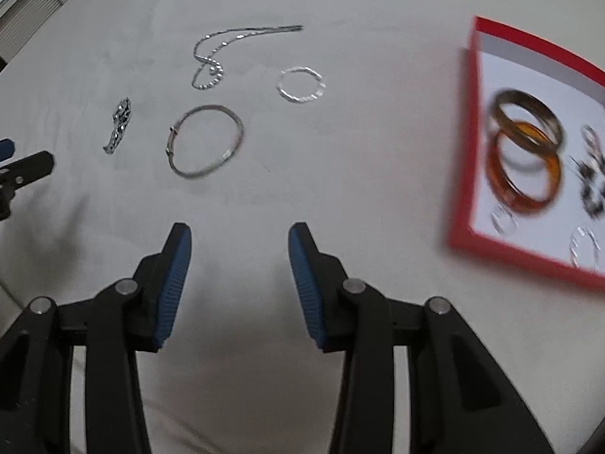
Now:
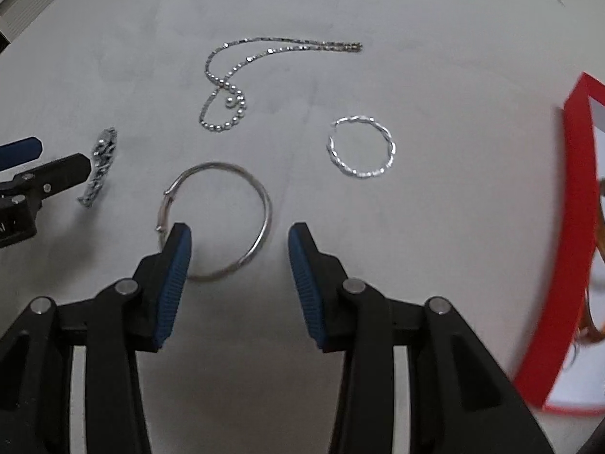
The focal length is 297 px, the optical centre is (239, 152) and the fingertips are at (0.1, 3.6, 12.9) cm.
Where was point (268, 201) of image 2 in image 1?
[240, 123]
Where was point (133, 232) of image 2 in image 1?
[149, 159]
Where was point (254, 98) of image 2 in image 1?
[229, 67]
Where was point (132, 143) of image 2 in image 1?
[142, 106]
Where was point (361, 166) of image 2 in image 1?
[300, 95]
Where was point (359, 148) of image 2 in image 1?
[299, 85]
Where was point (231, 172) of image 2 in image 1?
[215, 110]
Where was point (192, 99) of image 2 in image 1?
[185, 73]
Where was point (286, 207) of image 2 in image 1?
[252, 125]
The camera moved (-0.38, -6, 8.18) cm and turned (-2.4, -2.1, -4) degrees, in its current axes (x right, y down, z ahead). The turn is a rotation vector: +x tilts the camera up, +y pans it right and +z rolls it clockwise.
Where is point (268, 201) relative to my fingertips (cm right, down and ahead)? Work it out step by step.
Same point in image 1: (240, 123)
Lens distortion: small
Without the rotation = (240, 123) rotated by (2.4, 2.1, 4) degrees = (253, 111)
Disparity in y = 111 - 201 = -90 px
Pixels from centre = 111 - 152 = -41 px
Depth = (focal length * move down - pixels from centre * move ahead) / disparity = (297 * (-6) - (-41) * 8.18) / (-90) = (-1782 - (-335.38)) / (-90) = -1446.62 / (-90) = 16.1 cm
Right of the camera = (x - centre x) * depth / focal length = (268 - 239) * 16.1 / 297 = 1.6 cm
Down from the camera = (y - centre y) * depth / focal length = (201 - 152) * 16.1 / 297 = 2.7 cm
From the fingertips = (right, down, depth) - fingertips = (1.6, 2.7, 16.1) - (0.1, 3.6, 12.9) = (1.5, -0.9, 3.2) cm
Is that point where the fingertips would close? no
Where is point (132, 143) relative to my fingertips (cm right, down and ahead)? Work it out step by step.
Same point in image 1: (142, 106)
Lens distortion: small
Without the rotation = (142, 106) rotated by (2.4, 2.1, 4) degrees = (157, 87)
Disparity in y = 87 - 143 = -56 px
Pixels from centre = 87 - 152 = -65 px
Depth = (focal length * move down - pixels from centre * move ahead) / disparity = (297 * (-6) - (-65) * 8.18) / (-56) = (-1782 - (-531.7)) / (-56) = -1250.3 / (-56) = 22.3 cm
Right of the camera ~ -8.4 cm
Down from the camera ~ -0.7 cm
From the fingertips = (right, down, depth) - fingertips = (-8.4, -0.7, 22.3) - (0.1, 3.6, 12.9) = (-8.5, -4.3, 9.4) cm
Is that point where the fingertips would close? no
